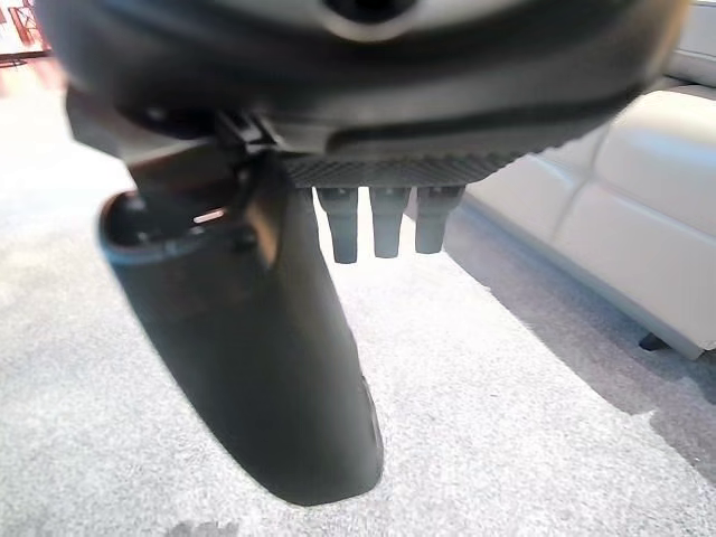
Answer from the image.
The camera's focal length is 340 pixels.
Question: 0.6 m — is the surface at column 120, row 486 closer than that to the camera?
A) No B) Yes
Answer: B

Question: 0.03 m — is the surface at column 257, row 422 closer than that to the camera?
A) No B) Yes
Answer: A

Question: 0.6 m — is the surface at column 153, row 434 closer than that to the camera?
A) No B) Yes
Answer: B

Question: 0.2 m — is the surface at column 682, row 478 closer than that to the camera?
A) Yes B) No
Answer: B

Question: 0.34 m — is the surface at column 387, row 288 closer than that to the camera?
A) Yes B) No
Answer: B

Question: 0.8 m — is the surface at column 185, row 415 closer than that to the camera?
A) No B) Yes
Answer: B

